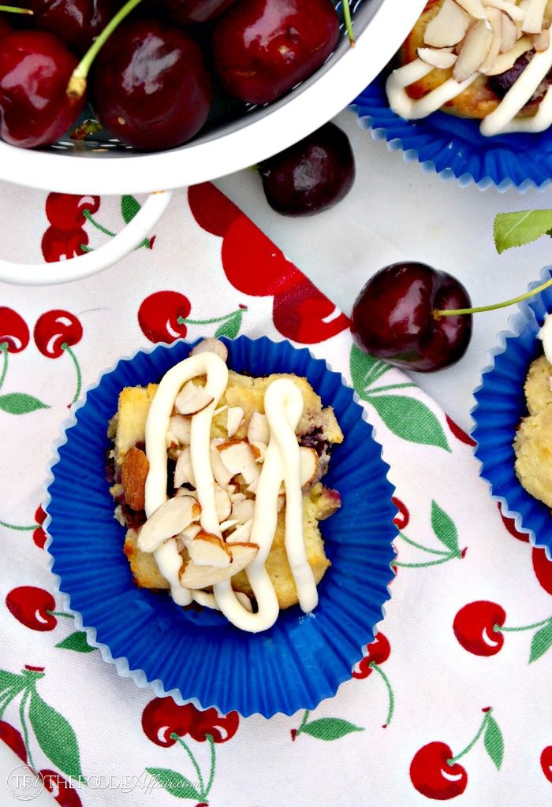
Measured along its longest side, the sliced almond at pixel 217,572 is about 1.7 centimeters.
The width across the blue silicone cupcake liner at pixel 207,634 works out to 7.4 centimeters.
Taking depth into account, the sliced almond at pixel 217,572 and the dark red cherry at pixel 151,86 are 9.4 centimeters apart.
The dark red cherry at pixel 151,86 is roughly 2.2 centimeters across.
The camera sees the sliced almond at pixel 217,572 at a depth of 24.9 centimeters.
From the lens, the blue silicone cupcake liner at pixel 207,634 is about 26.4 centimeters away.
